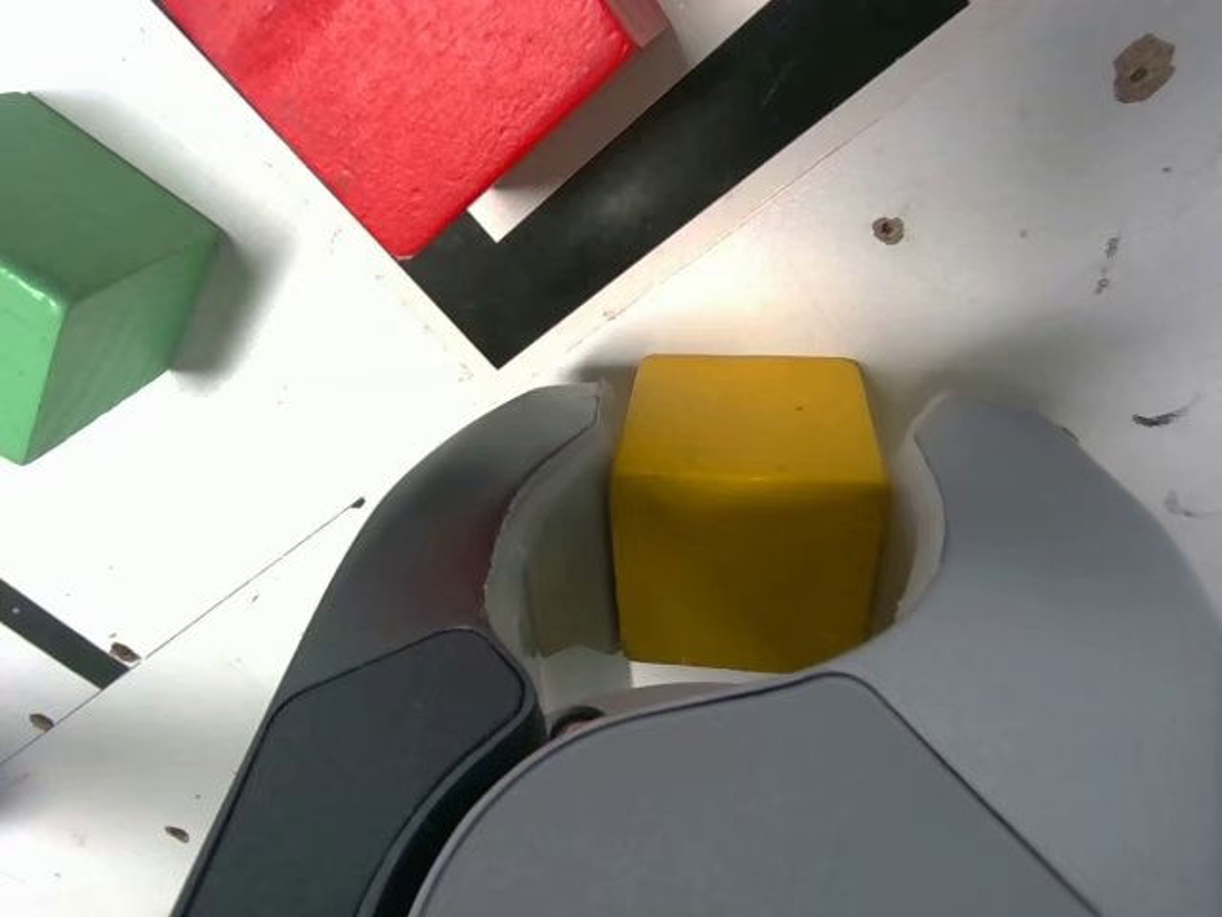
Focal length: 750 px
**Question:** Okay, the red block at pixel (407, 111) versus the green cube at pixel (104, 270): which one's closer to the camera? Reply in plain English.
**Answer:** In the depth comparison of the red block at pixel (407, 111) and the green cube at pixel (104, 270), the closer one is the red block.

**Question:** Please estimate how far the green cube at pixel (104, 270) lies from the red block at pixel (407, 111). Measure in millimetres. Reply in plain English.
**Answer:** Straight-line distance, the green cube at pixel (104, 270) to the red block at pixel (407, 111): 68 millimeters.

